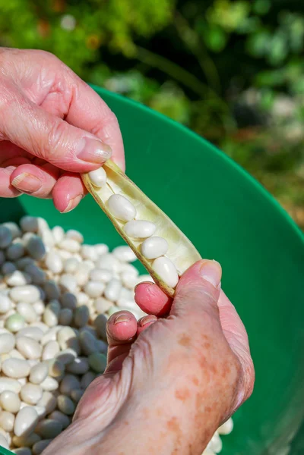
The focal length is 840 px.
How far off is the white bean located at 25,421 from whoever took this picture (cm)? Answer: Approximately 46.1cm.
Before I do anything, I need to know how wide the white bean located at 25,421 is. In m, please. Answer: About 0.012m.
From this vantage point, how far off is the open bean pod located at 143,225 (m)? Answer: The open bean pod located at 143,225 sits about 0.435m away.
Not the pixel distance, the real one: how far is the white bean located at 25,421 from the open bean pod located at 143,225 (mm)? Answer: Approximately 129mm.
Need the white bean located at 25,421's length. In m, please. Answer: Looks like 0.017m.
